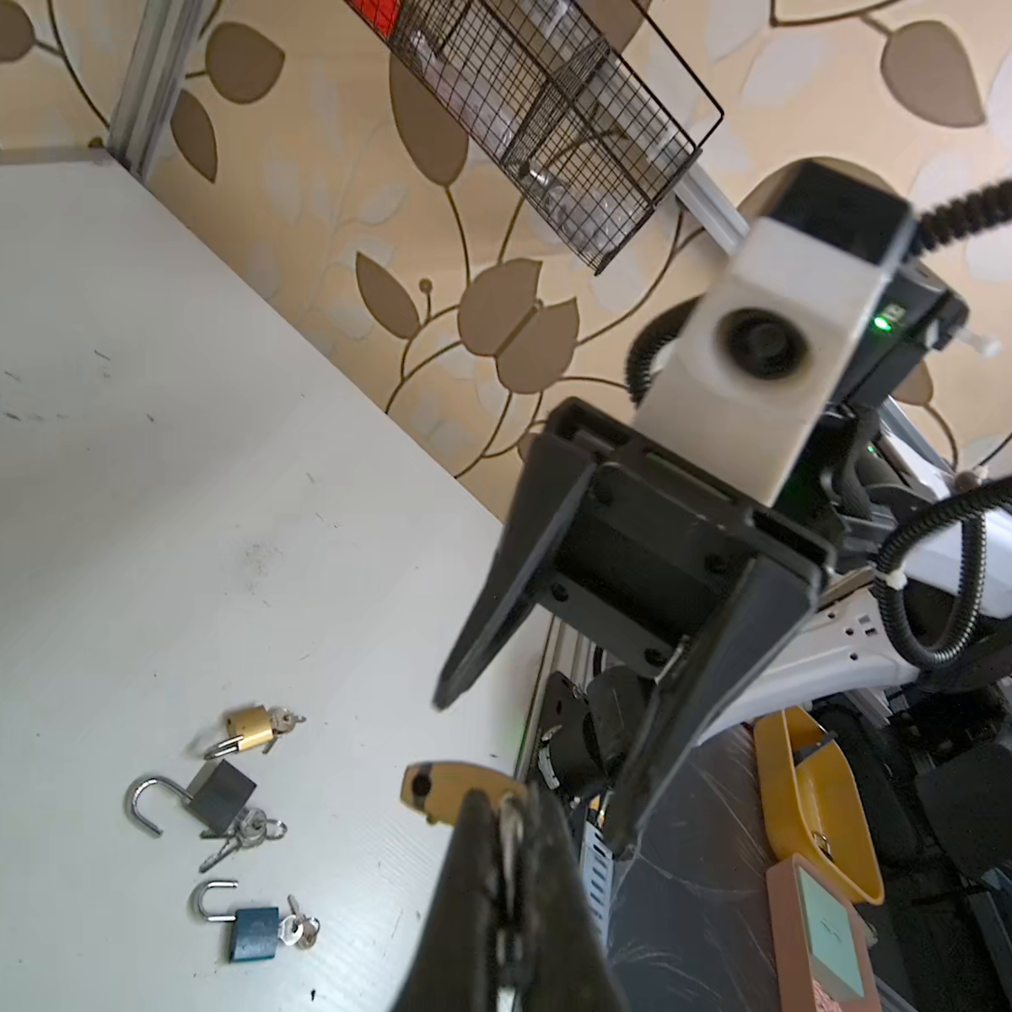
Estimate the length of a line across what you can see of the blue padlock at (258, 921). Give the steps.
Actual size: about 6.4 cm
Endpoints: (208, 921), (317, 921)
Size in pixels = 317 - 208 = 109 px
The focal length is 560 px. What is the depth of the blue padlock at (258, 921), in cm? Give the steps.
Distance from the camera = focal length * actual size / size in pixels = 560 * 6.4 / 109 = 32.9 cm
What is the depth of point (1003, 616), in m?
0.391
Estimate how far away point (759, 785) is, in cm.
79.0
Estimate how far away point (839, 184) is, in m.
0.124
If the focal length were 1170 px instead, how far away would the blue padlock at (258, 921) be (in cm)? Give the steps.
Distance from the camera = focal length * actual size / size in pixels = 1170 * 6.4 / 109 = 68.7 cm
